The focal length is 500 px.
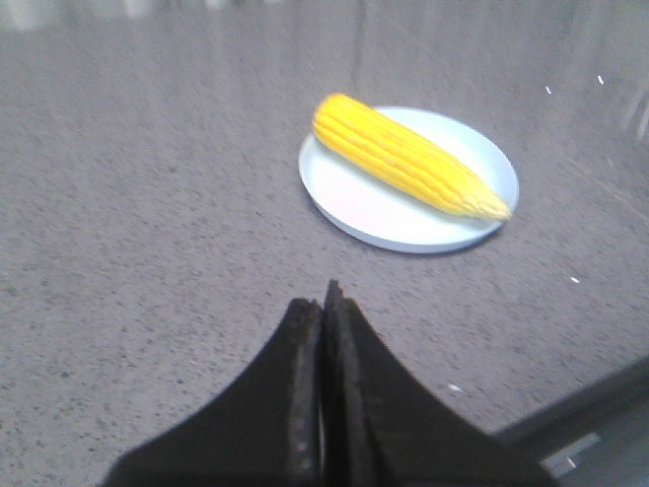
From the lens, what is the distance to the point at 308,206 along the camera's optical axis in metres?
0.41

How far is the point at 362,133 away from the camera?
0.41 m

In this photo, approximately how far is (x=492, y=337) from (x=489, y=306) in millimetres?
25

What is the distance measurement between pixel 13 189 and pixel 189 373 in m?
0.24

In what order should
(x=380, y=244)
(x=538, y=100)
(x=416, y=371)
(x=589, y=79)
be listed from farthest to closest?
(x=589, y=79), (x=538, y=100), (x=380, y=244), (x=416, y=371)

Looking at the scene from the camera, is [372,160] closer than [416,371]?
No

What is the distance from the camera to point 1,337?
1.019 ft

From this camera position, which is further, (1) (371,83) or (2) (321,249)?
(1) (371,83)

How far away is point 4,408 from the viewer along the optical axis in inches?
10.96

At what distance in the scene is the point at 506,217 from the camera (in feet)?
1.22

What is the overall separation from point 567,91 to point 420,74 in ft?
0.54

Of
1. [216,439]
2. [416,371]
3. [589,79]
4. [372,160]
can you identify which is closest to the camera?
[216,439]

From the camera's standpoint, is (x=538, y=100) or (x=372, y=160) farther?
(x=538, y=100)

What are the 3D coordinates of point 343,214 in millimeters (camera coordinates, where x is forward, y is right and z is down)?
(399, 14, -5)

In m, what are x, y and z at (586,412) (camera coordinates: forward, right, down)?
(0.312, 0.162, 0.119)

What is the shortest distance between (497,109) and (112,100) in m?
0.40

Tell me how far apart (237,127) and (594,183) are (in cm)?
33.5

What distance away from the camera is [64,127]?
18.77 inches

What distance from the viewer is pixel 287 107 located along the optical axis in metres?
0.52

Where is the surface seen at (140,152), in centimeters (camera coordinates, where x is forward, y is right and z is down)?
(45.4, -16.8, -6.2)

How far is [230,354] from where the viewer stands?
308mm

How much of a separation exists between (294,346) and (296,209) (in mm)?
315

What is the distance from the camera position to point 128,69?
56.3 cm
